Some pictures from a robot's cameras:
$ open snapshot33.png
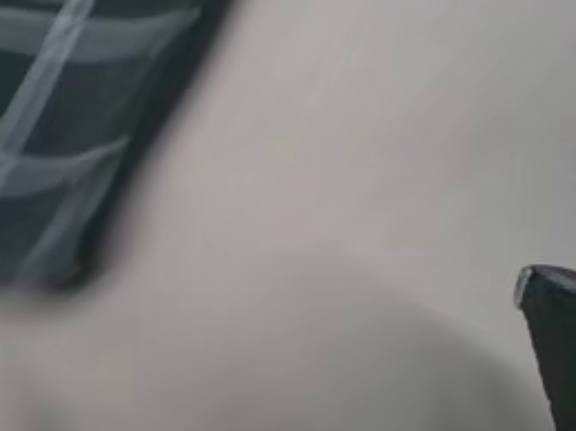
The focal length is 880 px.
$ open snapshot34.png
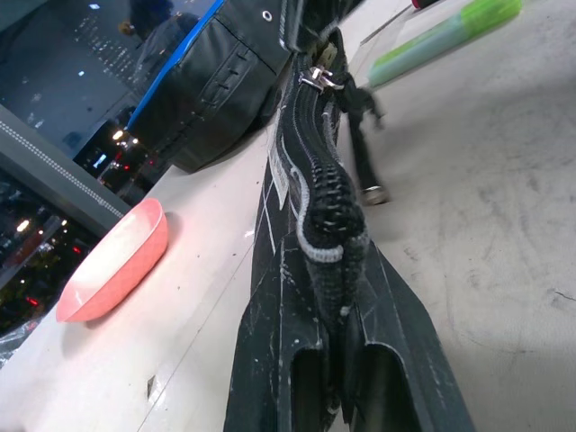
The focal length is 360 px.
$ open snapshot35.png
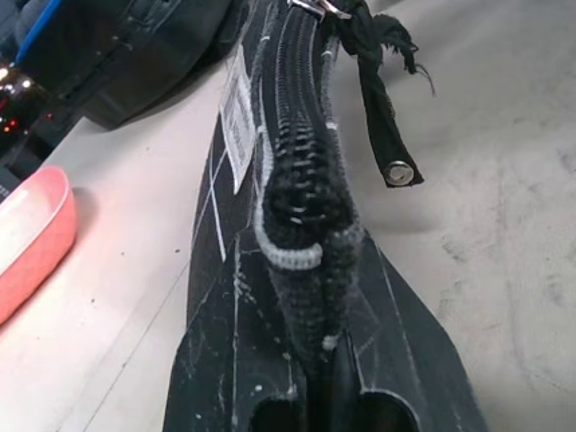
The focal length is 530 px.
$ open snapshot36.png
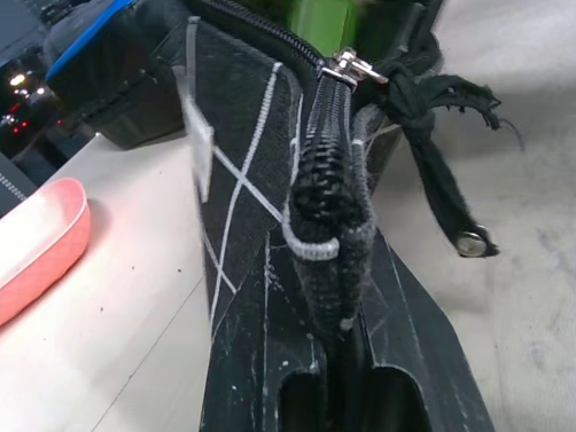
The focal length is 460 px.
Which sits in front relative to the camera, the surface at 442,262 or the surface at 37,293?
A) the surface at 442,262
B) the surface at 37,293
A
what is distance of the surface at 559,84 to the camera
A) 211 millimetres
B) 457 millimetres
A
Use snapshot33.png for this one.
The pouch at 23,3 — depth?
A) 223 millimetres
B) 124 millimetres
A
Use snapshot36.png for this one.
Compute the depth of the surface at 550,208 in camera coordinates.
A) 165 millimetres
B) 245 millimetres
A
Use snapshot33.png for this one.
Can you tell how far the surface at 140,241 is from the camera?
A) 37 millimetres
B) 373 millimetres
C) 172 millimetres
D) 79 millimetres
C
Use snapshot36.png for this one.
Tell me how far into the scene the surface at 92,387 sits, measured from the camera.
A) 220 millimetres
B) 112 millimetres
A
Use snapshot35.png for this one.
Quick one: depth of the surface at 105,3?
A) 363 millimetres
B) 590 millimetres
A
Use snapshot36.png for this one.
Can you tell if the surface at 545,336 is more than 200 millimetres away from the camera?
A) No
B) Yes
A
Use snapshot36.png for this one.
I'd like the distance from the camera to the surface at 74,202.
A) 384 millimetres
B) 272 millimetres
A
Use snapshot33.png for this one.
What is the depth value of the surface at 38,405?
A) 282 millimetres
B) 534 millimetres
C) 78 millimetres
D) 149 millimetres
D
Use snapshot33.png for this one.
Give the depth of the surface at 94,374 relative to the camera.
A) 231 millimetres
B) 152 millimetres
B
